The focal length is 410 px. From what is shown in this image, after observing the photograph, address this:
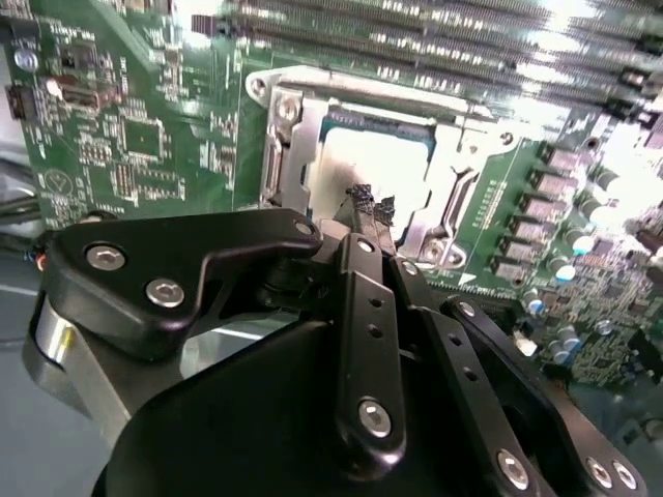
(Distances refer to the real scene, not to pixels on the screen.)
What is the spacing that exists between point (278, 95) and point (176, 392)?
116mm

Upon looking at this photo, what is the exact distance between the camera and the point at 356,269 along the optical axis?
0.347 feet

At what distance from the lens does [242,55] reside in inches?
5.73

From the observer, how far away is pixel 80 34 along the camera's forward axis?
14.6 centimetres

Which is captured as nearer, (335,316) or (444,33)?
(335,316)

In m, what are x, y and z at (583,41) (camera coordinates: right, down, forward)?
(0.083, -0.067, 0.132)

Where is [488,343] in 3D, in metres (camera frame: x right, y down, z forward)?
(0.042, 0.026, 0.108)

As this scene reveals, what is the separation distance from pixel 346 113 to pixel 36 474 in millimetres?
166

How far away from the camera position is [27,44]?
14.9cm

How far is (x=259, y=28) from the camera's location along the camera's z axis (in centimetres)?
13.8

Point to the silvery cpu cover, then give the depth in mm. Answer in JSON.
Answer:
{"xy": [298, 145], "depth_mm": 155}

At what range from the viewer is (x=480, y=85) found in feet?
0.469

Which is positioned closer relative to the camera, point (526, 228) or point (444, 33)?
point (444, 33)

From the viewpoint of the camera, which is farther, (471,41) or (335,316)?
(471,41)

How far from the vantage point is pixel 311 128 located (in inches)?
5.95

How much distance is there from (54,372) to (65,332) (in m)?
0.012

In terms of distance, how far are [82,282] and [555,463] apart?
0.094m

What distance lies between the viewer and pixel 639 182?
158 mm
